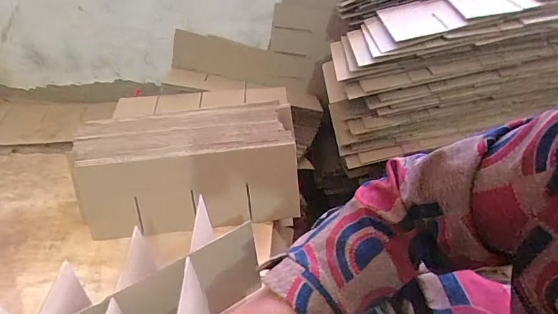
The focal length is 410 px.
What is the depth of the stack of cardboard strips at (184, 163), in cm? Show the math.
Opposite edges: (72, 172), (296, 148)
True size: about 39.7 cm
Size in pixels = sqrt((296 - 72)^2 + (172 - 148)^2) = 225 px
Distance from the camera = focal length * true size / size in pixels = 410 * 39.7 / 225 = 72.3 cm
